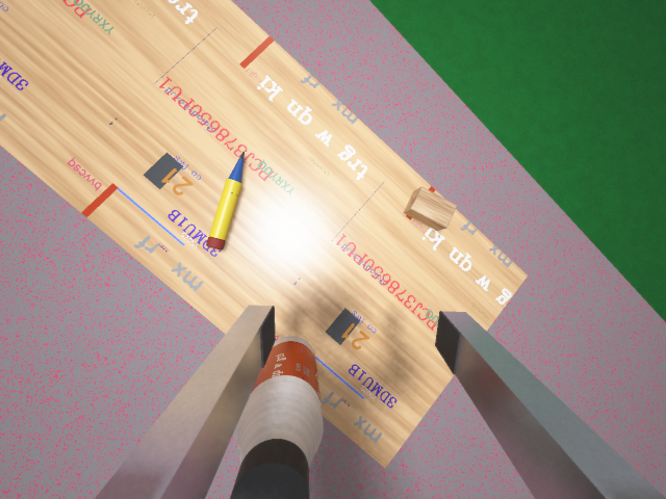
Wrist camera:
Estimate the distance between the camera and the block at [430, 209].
About 22.7 cm
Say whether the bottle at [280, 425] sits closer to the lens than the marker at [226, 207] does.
Yes
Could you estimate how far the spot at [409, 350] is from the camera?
About 23.8 cm
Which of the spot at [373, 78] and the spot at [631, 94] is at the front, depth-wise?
The spot at [373, 78]
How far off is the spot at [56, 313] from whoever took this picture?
About 20.6 cm
